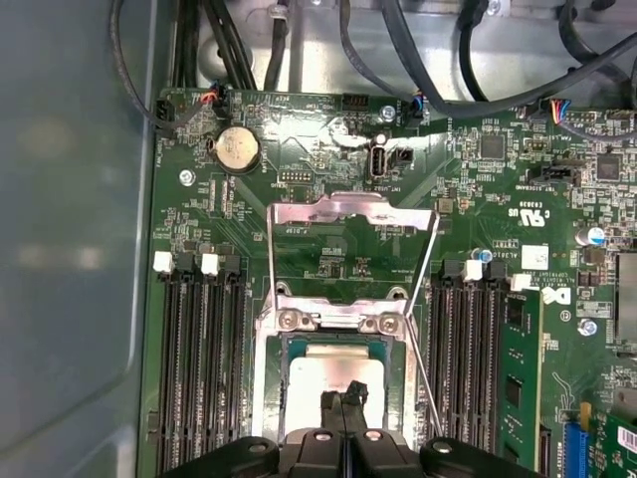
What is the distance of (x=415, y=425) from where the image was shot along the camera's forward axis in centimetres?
18.5

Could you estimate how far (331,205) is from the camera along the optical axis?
136 mm

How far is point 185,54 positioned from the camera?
20.4 centimetres

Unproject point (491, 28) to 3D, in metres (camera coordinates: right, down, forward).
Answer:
(0.093, -0.115, 0.208)

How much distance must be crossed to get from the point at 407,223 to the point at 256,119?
94 mm

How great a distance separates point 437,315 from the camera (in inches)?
7.31

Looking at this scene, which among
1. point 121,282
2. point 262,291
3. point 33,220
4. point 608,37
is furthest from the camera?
point 608,37

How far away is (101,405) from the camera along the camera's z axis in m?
0.153

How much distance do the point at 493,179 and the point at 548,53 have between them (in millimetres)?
82

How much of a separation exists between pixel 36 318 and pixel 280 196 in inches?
4.26

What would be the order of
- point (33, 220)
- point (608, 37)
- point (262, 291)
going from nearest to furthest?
point (33, 220), point (262, 291), point (608, 37)

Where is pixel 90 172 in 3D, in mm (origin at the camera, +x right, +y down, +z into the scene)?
(-81, -25, 139)

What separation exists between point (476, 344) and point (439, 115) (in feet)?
0.365

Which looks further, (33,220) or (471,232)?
(471,232)

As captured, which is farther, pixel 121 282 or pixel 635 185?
pixel 635 185

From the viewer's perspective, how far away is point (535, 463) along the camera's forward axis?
154 mm

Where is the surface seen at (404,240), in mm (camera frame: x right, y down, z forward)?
(42, -2, 189)

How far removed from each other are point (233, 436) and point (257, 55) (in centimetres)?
19.2

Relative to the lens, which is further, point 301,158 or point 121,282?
point 301,158

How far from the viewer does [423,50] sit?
20.7 centimetres

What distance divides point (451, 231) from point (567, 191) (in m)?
0.062

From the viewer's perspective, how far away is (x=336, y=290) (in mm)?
188

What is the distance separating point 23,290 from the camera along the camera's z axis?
0.355 feet
